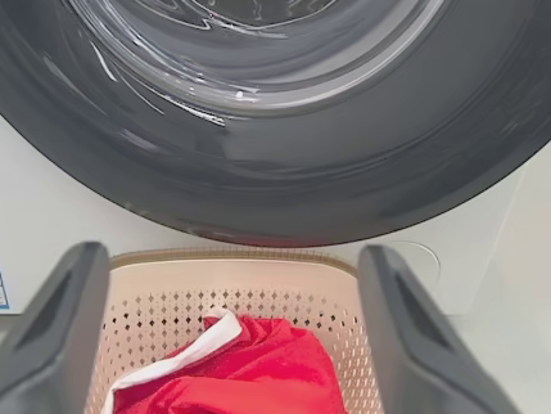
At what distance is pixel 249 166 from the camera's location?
0.51 meters

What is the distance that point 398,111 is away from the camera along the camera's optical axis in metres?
0.48

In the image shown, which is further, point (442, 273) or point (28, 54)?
point (442, 273)

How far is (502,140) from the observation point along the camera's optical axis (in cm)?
41.7

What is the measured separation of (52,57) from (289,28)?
197 millimetres

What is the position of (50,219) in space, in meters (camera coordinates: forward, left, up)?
(0.601, 0.217, -0.013)

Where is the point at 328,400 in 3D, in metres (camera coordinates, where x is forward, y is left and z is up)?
(0.537, -0.045, -0.165)

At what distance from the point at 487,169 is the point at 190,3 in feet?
0.90

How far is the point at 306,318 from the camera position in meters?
0.61

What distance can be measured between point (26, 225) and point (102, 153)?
0.545 ft

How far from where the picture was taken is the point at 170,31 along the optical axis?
0.53 m

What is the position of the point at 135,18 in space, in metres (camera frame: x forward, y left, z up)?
(0.518, 0.116, 0.156)

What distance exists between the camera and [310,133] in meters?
0.51

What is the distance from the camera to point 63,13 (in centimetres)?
48.2

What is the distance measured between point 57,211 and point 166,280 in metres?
0.12

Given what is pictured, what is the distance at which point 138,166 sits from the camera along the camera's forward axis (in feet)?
1.61

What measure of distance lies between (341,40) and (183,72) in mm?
135

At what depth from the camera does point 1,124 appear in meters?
0.54

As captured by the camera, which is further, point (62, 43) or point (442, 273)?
point (442, 273)

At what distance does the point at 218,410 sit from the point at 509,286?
1.856 feet
